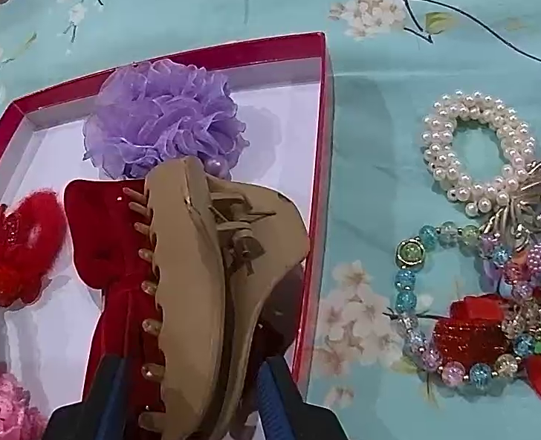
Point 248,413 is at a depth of 5.8 inches.
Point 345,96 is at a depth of 8.9 inches.
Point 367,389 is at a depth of 5.8 inches.
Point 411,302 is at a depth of 6.5 inches.
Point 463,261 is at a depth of 6.7 inches.
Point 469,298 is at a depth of 5.8 inches.
